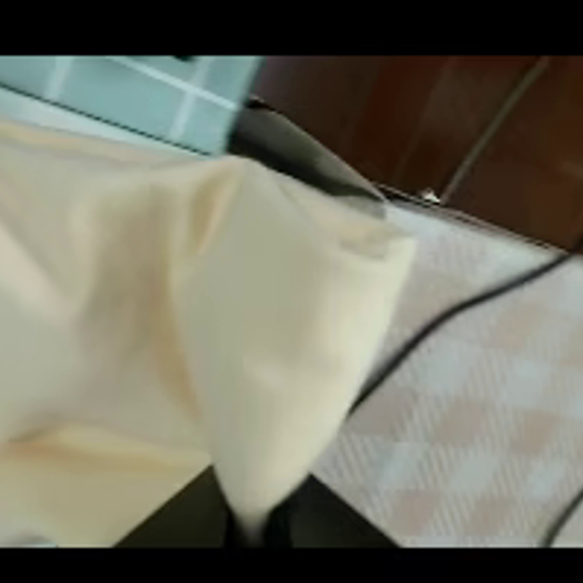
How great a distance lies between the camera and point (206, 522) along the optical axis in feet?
0.46

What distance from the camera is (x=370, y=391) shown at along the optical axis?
1.409ft

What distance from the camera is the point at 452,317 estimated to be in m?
0.44

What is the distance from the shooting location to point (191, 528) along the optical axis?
13.5 centimetres

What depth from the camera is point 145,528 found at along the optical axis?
5.28 inches

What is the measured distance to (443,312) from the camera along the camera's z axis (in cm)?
43.8

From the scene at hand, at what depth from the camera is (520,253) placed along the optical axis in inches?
17.91

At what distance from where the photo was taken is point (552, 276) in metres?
0.48

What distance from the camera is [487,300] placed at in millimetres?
454
